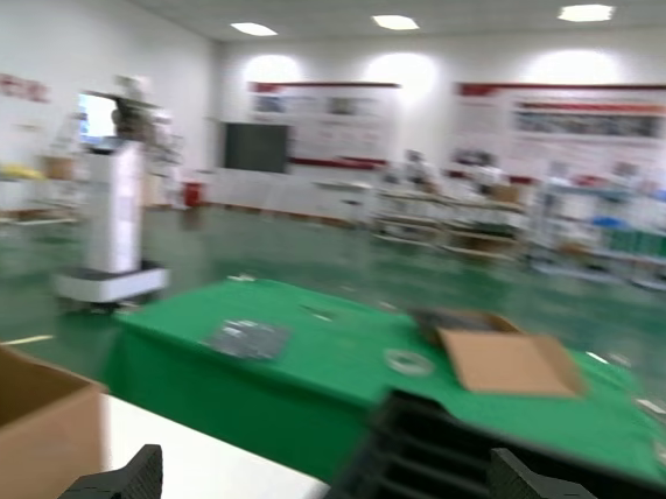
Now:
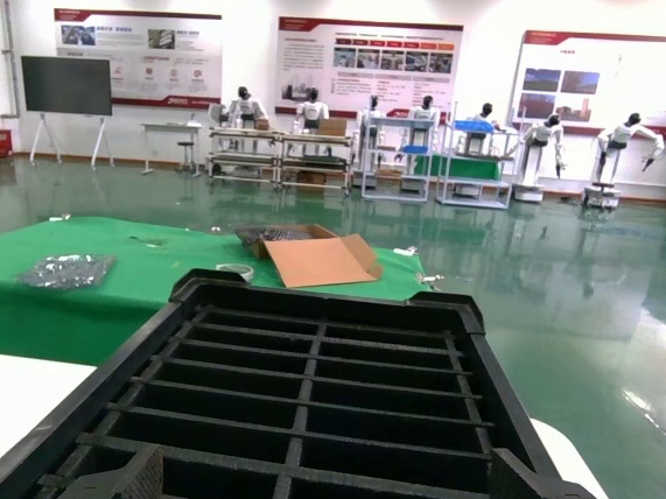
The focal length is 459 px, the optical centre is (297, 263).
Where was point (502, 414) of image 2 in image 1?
out of view
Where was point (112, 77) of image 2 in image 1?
[293, 140]
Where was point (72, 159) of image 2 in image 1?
[251, 210]
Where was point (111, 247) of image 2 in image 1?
[285, 316]
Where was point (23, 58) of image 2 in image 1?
[222, 124]
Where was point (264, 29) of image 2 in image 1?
[439, 95]
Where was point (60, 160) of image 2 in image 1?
[240, 211]
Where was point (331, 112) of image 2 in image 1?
[506, 177]
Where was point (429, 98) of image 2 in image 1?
[627, 165]
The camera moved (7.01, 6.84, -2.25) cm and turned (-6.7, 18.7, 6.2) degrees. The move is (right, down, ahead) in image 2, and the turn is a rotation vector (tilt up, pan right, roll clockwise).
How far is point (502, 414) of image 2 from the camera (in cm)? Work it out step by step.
Match in image 1: out of view, so can't triangulate
Depth ≈ 34.9 cm
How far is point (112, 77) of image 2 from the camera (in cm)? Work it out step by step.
Match in image 1: (293, 140)
Lens distortion: small
Without the rotation = (293, 140) rotated by (6.7, -18.7, -6.2) degrees = (115, 80)
Shift in x = 115 - 112 = 3 px, too small to triangulate
Depth ≈ 682.5 cm
